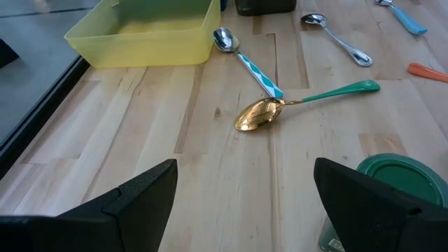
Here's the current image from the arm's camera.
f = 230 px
Operator: What translation, sideways and vertical only, points the jaws at the green-lidded jar @ [389, 167]? Give it in cm.
Robot: Right: 8.0 cm / down: 0.7 cm
Operator: what sideways move puts the gripper in line with the teal handle @ [273, 90]? Give it in cm.
Robot: Right: 5.4 cm
Operator: How far ahead of the fingertips is the teal handle @ [273, 90], measured along the gripper's pointing direction? Give it in cm.
Robot: Approx. 21.3 cm
